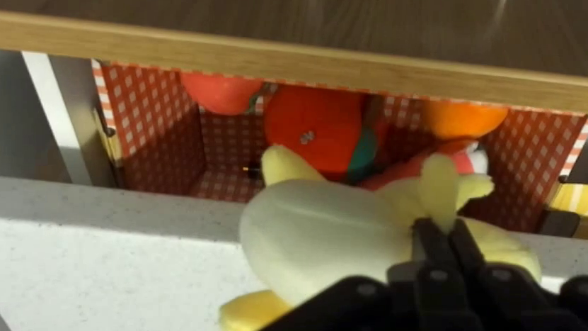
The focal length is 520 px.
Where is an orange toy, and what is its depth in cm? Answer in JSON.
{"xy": [457, 120], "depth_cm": 32.2}
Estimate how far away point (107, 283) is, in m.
0.292
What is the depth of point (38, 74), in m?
0.279
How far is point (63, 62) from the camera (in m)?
0.282
